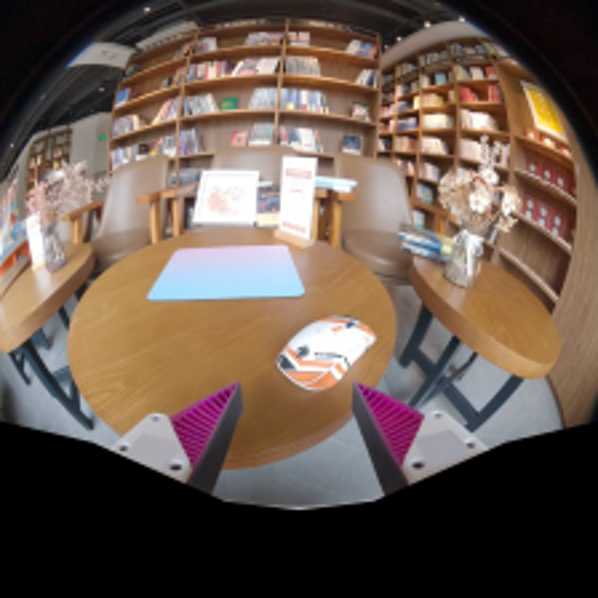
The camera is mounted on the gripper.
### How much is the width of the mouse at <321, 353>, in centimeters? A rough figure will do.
6 centimeters.

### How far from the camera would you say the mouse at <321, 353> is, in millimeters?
230 millimeters.

